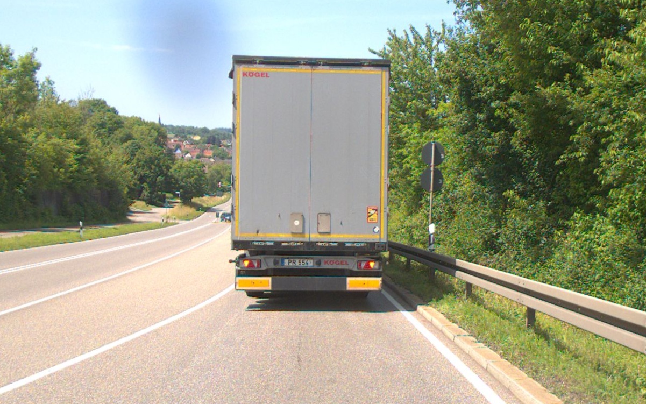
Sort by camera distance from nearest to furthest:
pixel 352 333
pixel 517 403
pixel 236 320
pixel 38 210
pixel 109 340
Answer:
pixel 517 403, pixel 109 340, pixel 352 333, pixel 236 320, pixel 38 210

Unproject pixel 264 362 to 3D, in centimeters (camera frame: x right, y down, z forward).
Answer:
(-62, 163, 922)

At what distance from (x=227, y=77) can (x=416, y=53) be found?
87.6 feet

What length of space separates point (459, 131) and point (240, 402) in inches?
709

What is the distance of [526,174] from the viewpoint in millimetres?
21677

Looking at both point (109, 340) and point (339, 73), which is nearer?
point (109, 340)

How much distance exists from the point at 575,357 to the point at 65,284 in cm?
1327

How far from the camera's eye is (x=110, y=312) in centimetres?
1369

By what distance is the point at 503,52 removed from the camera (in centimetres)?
2173

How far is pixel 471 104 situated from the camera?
2238 centimetres

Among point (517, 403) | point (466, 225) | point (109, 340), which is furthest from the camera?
point (466, 225)

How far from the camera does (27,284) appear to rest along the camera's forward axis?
19.1m

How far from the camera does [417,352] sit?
9877 millimetres

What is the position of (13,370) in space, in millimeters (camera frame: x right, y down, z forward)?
(-3023, 1576, 8546)

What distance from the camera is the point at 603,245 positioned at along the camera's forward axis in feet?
46.9

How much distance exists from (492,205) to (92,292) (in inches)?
503

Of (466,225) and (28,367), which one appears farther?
(466,225)

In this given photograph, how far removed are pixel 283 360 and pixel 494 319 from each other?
11.6 ft

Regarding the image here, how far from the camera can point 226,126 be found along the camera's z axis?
13.9 m

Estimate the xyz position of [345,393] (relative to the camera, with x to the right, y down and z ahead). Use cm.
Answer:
(19, 159, 756)

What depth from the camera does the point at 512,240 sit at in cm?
2156

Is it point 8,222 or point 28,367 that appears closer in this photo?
point 28,367

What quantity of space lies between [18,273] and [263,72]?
11576mm
